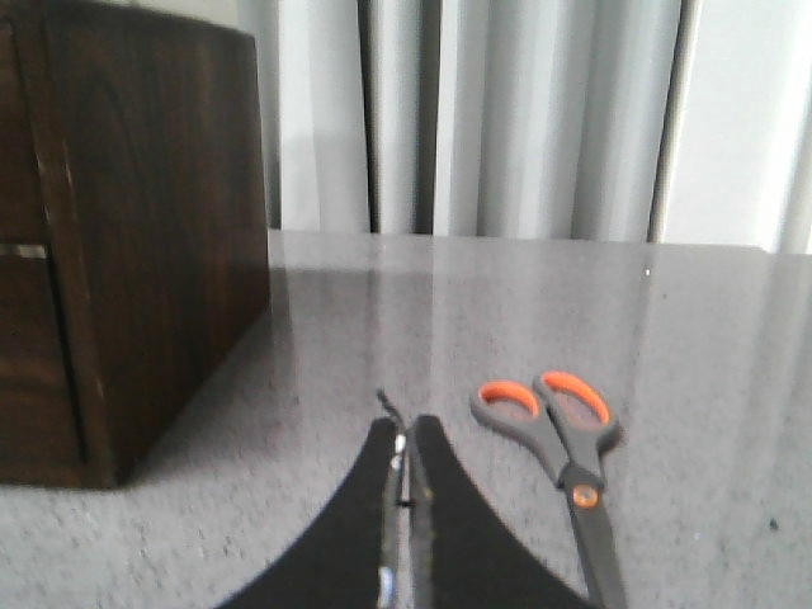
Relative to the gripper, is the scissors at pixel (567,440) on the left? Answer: no
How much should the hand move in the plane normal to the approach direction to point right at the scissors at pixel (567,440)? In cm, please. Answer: The gripper should go 8.3 cm to the right and 11.4 cm down.
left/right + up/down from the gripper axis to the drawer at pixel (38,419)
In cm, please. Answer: The sideways and vertical offset from the gripper's axis to the drawer at pixel (38,419) is 16.2 cm to the left and 7.8 cm down.
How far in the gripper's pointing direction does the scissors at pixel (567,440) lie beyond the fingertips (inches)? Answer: About 6.8 in.
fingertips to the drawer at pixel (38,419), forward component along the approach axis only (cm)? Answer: 14.2 cm ahead.
